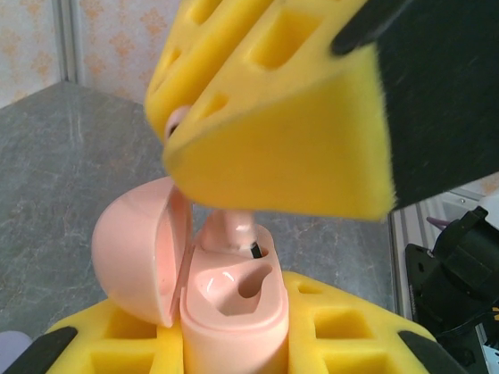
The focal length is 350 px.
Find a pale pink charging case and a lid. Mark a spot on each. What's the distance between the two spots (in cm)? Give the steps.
Pale pink charging case: at (230, 295), depth ≈ 7.0 cm
Lid: at (143, 231), depth ≈ 5.8 cm
Gap in the image plane ≈ 2.1 cm
Depth gap = 7.0 − 5.8 = 1.2 cm
Total distance = √(gap in the image plane² + depth gap²) = √(2.1² + 1.2²) = 2.4 cm
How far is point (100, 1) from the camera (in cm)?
70.6
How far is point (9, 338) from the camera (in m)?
0.307
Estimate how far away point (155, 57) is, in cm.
73.4
